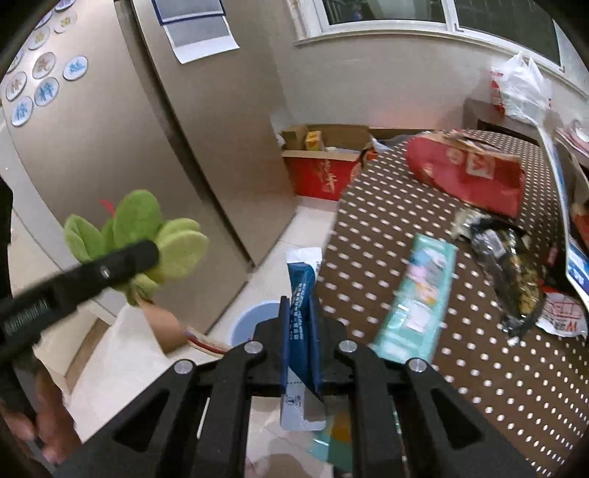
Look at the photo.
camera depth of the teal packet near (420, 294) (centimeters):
12
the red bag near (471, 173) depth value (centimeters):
15
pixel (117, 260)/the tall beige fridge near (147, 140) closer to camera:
pixel (117, 260)
